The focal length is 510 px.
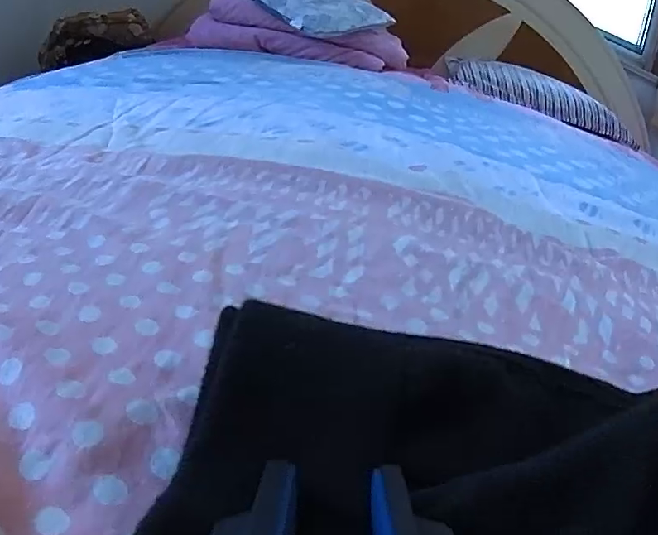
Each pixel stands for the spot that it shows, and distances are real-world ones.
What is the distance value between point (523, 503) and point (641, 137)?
6.703 ft

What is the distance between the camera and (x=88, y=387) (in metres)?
0.145

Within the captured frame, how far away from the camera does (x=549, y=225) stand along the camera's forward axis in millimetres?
394

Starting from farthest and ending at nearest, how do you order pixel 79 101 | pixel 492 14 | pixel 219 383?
pixel 492 14 > pixel 79 101 > pixel 219 383

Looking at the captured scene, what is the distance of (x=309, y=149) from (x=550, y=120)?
3.671 feet

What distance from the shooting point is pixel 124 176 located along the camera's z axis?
0.319 m

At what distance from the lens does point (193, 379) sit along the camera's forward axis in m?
0.160

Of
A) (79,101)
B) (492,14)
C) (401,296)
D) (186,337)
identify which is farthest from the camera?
(492,14)

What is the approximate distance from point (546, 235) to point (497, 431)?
260 mm

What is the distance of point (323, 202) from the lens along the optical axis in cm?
33.0

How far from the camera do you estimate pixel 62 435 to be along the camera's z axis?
0.126m

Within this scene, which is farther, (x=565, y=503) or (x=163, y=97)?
(x=163, y=97)

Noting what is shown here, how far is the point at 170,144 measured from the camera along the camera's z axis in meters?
0.395

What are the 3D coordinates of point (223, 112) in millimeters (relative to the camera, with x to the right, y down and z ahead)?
(-109, -166, 510)

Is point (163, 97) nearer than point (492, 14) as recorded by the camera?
Yes

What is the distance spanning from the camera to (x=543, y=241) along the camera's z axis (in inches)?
13.80

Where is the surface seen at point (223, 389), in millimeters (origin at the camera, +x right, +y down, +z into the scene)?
(-29, 33, 133)

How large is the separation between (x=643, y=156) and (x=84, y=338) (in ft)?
5.403

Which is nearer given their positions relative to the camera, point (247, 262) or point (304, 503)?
point (304, 503)

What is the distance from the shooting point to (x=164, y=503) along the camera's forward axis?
102mm

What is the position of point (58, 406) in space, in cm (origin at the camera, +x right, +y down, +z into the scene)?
(-8.3, 4.0, 13.5)

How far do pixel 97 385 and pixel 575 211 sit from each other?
1.516ft

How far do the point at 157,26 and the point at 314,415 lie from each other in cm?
193.7
